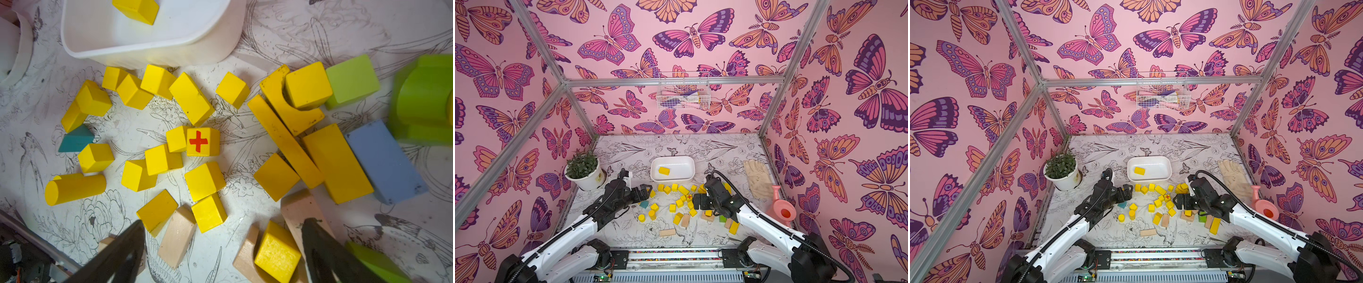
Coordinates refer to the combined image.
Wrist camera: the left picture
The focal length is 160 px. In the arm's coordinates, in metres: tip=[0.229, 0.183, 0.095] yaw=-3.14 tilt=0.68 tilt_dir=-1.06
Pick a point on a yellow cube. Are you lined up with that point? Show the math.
Yellow cube: pixel (279, 252)
Where the gripper would land if lowered straight down: (252, 197)
Offset right in the picture ≈ 0.028 m
Offset up in the picture ≈ -0.035 m
Picture right, in the arm's axes = (cos(yaw), sin(yaw)) = (cos(-3.14), sin(-3.14)) = (-1.000, -0.002)
Picture up, in the arm's axes = (-sin(yaw), cos(yaw)) = (0.002, -1.000)
Move = offset right × picture right + offset up × picture up = 0.028 × (-1.000, -0.002) + (-0.035) × (0.002, -1.000) = (-0.028, 0.035) m
Goal = tip + move = (0.229, 0.183) + (-0.028, 0.035) = (0.201, 0.218) m
Distance to move = √((-0.028)² + 0.035²) = 0.045 m
Lined up (within 0.02 m)? 0.045 ≥ 0.02, so no
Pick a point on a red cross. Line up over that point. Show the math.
Red cross: pixel (203, 141)
Where the gripper would land if lowered straight down: (252, 197)
Offset right in the picture ≈ -0.045 m
Offset up in the picture ≈ 0.056 m
Picture right, in the arm's axes = (cos(yaw), sin(yaw)) = (cos(-3.14), sin(-3.14)) = (-1.000, -0.002)
Picture up, in the arm's axes = (-sin(yaw), cos(yaw)) = (0.002, -1.000)
Move = offset right × picture right + offset up × picture up = -0.045 × (-1.000, -0.002) + 0.056 × (0.002, -1.000) = (0.045, -0.056) m
Goal = tip + move = (0.229, 0.183) + (0.045, -0.056) = (0.274, 0.127) m
Distance to move = √(0.045² + (-0.056)²) = 0.072 m
Lined up before moving (within 0.02 m)? 0.072 ≥ 0.02, so no
